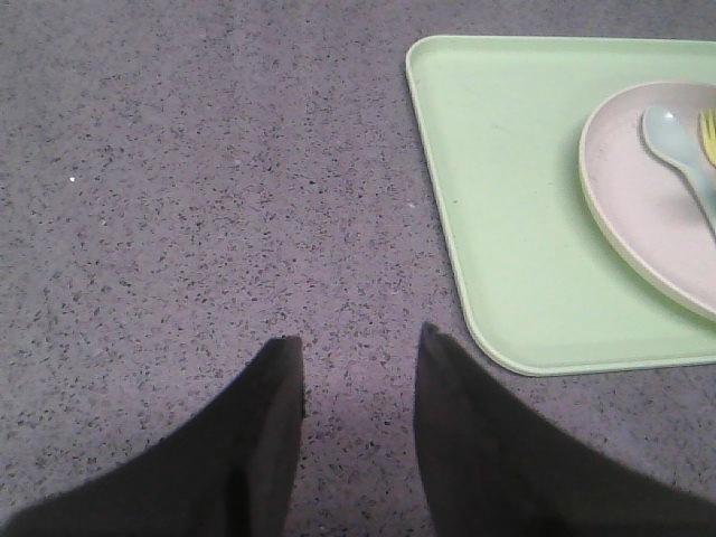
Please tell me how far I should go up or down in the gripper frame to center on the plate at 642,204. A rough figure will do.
3 cm down
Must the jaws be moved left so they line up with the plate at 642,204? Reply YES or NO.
NO
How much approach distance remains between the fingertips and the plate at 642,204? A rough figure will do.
Around 24 cm
